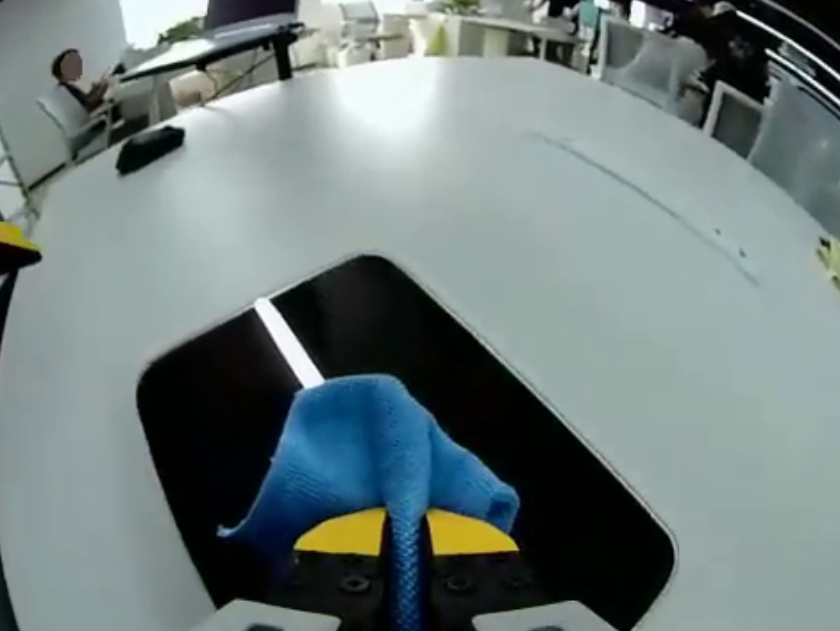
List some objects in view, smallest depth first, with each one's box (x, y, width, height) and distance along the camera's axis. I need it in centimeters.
1. black glass panel: [139, 256, 535, 375], 15.6 cm
2. black pouch: [116, 127, 70, 48], 34.3 cm

